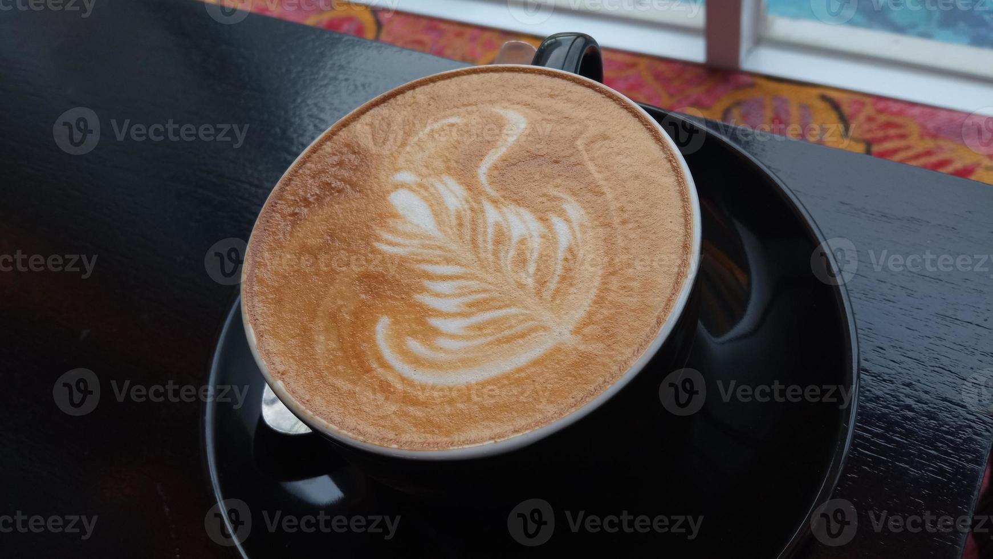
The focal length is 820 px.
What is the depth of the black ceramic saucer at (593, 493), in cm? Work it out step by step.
Edge pixels: (219, 333), (857, 333)
Physical size ≈ 15.1 cm
Size in the image = 857 − 219 = 638 px
Depth = focal length × physical size / size in the image = 820 × 15.1 / 638 = 19.4 cm
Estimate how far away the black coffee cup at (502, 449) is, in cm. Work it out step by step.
Edge pixels: (244, 266), (698, 266)
Physical size ≈ 9.1 cm
Size in the image = 698 − 244 = 454 px
Depth = focal length × physical size / size in the image = 820 × 9.1 / 454 = 16.4 cm
